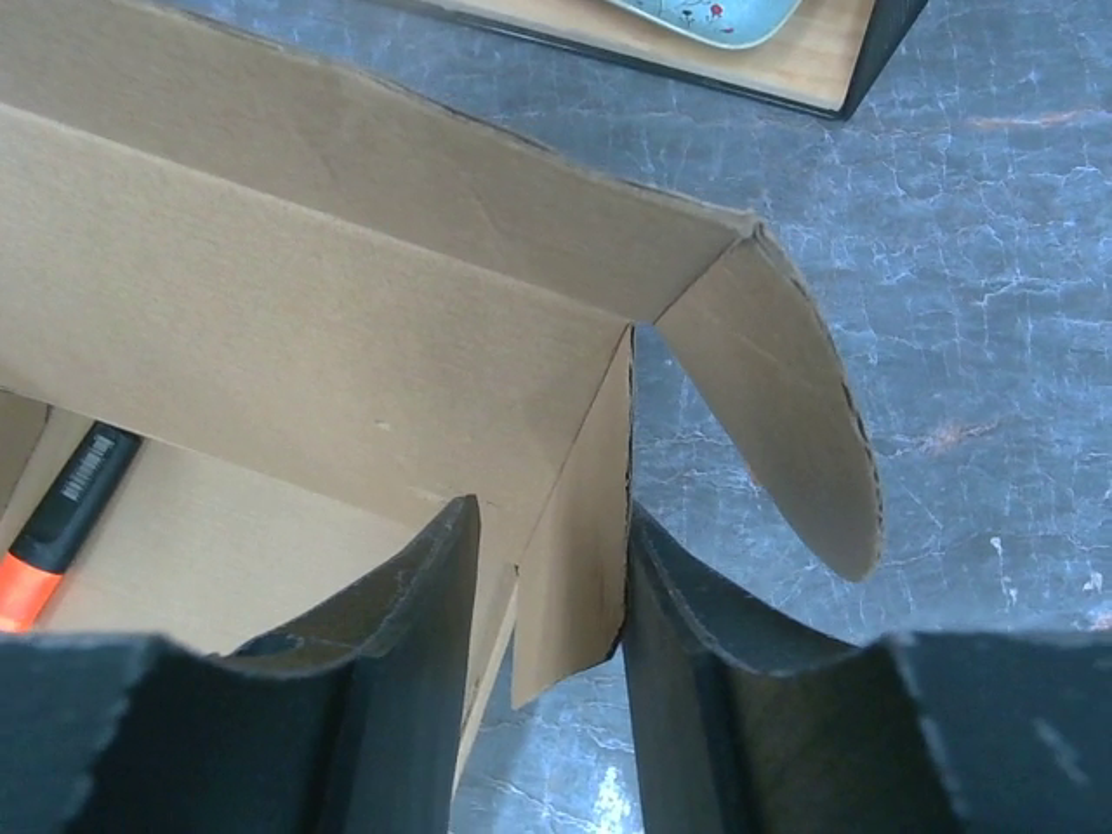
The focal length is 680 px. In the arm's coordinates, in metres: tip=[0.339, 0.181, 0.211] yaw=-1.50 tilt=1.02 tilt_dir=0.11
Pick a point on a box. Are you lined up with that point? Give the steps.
Box: pixel (357, 304)
Spot straight below the gripper: (573, 520)
Gap right in the picture ~ -0.044 m
Gap up in the picture ~ 0.048 m
Picture right, in the arm's axes = (cos(yaw), sin(yaw)) = (cos(-1.50), sin(-1.50)) = (0.071, -0.997)
Picture up, in the arm's axes = (-sin(yaw), cos(yaw)) = (0.997, 0.071)
Move = gap right * picture right + gap up * picture up = -0.044 * (0.071, -0.997) + 0.048 * (0.997, 0.071) = (0.045, 0.047) m
Goal = tip + move = (0.339, 0.181) + (0.045, 0.047) = (0.384, 0.228) m
Length of the move = sqrt(0.045**2 + 0.047**2) = 0.065 m
Lined up (within 0.02 m)? 0.065 >= 0.02, so no
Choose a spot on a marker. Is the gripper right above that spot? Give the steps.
Marker: pixel (56, 530)
Spot straight below the gripper: (573, 520)
Gap right in the picture ~ -0.244 m
Gap up in the picture ~ -0.005 m
Picture right, in the arm's axes = (cos(yaw), sin(yaw)) = (cos(-1.50), sin(-1.50)) = (0.071, -0.997)
Picture up, in the arm's axes = (-sin(yaw), cos(yaw)) = (0.997, 0.071)
Move = gap right * picture right + gap up * picture up = -0.244 * (0.071, -0.997) + (-0.005) * (0.997, 0.071) = (-0.022, 0.243) m
Goal = tip + move = (0.339, 0.181) + (-0.022, 0.243) = (0.317, 0.424) m
Length of the move = sqrt((-0.022)**2 + 0.243**2) = 0.244 m
Lined up (within 0.02 m)? 0.244 >= 0.02, so no
